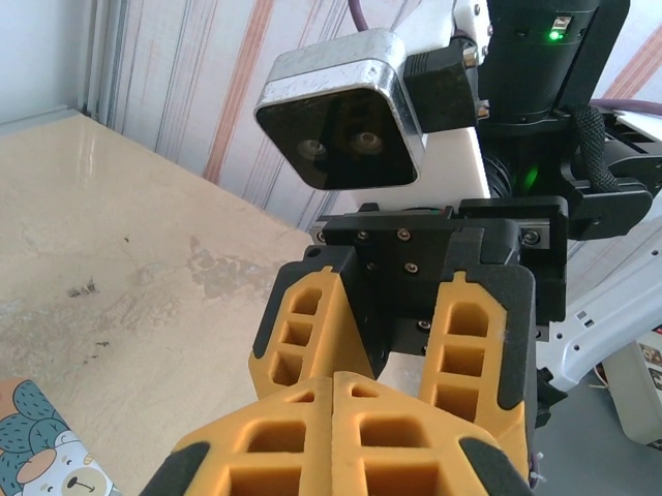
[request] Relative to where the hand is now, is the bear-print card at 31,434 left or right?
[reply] Left
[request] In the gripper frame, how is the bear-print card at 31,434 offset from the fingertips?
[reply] Left by 0.191 m; down by 0.150 m; forward by 0.106 m
